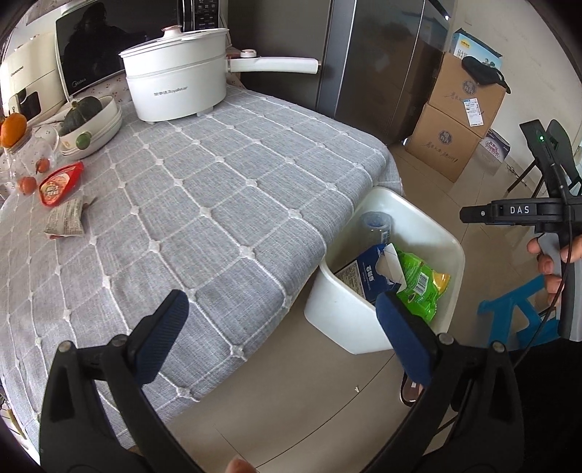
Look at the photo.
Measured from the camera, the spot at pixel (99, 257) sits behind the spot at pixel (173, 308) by 10.6cm.
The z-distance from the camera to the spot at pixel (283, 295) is 20.9cm.
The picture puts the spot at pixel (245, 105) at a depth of 42.6cm.
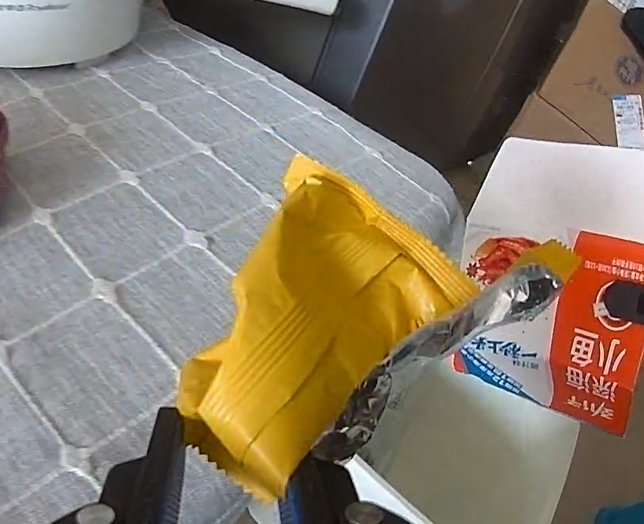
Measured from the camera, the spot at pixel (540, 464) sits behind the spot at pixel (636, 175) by 16.5cm.
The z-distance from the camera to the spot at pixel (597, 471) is 73.5cm.
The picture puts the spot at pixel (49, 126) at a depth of 32.9cm.
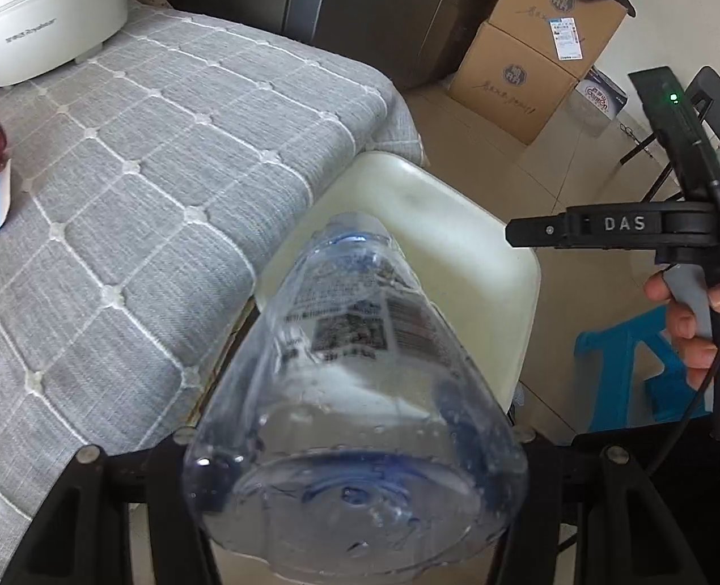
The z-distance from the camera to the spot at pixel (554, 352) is 62.9cm.
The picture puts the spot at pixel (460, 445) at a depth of 6.6cm.
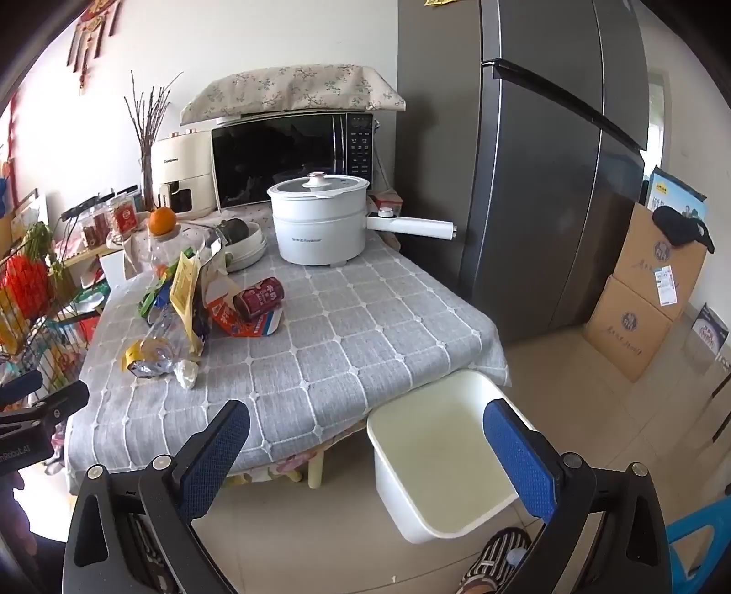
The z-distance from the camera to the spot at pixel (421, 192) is 82.9cm.
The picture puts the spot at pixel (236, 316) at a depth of 47.3cm.
